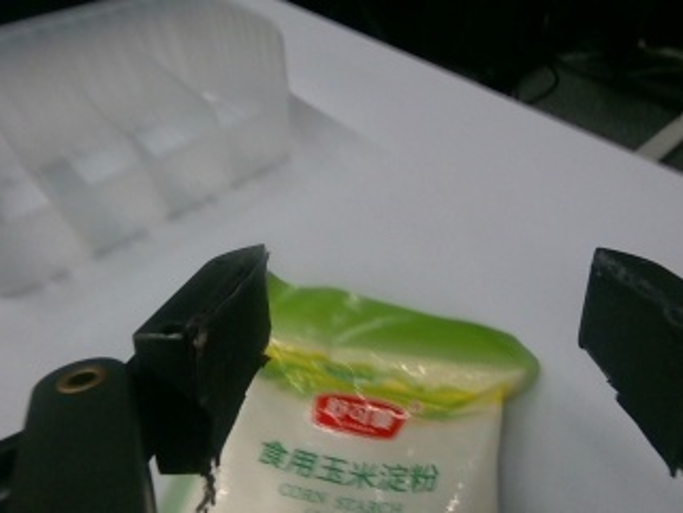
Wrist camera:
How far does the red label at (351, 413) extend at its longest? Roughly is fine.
Looks like 4 cm.
